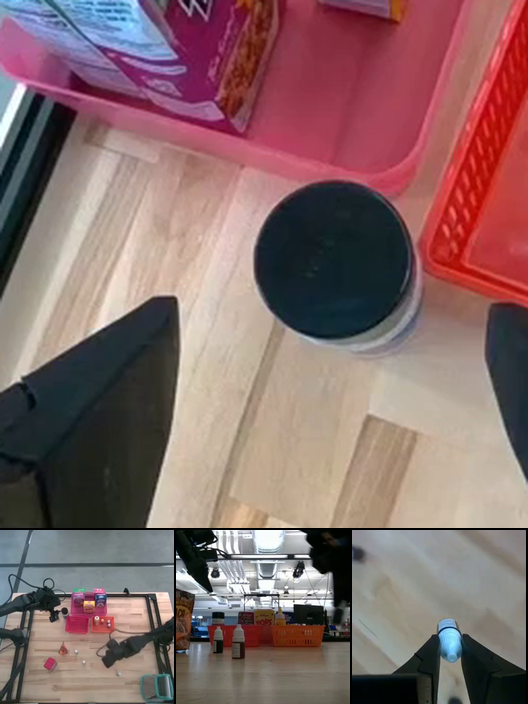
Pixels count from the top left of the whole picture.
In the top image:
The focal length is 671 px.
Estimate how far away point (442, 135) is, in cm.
29.8
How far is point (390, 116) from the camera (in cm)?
30.5
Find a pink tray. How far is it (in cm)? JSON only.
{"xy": [320, 89], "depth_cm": 31.6}
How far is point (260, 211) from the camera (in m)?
0.308
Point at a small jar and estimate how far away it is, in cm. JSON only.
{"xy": [337, 264], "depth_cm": 18.2}
